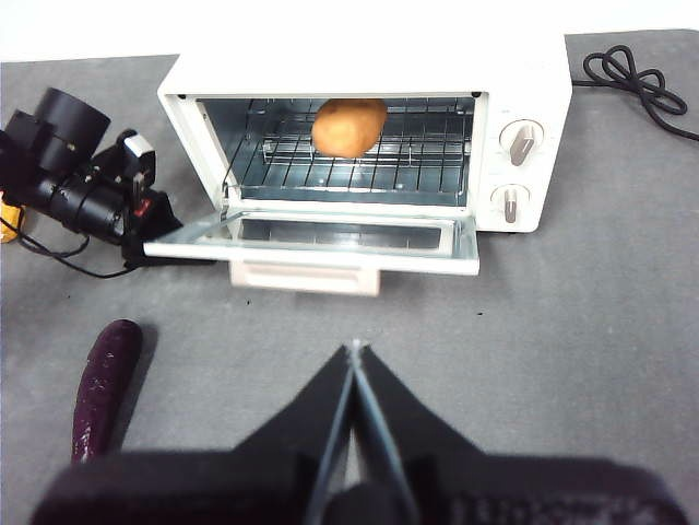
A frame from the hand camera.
What distance is the surface at (18, 466) from the camera at? I need it in centimeters. Digits only.

45.5

Between the potato @ (347, 128) and the table @ (568, 329), how far is it? I need it in centimeters. Digits only.

29.2

What's the distance to the oven @ (524, 66) from the camera position? I need it in centimeters. Digits only.

41.4

What's the depth of the table @ (568, 329) in this frame? I need it in centimeters. Digits only.

48.9

Find the depth of the potato @ (347, 128). I need it in centimeters. Digits only.

46.6

From this vantage point, how far off is the surface at (137, 240)? I need it in centimeters. Digits only.

48.6

I need to know: is the surface at (364, 253) nearer the camera than the surface at (163, 156) is? Write 1 for yes and 0 for no.

1

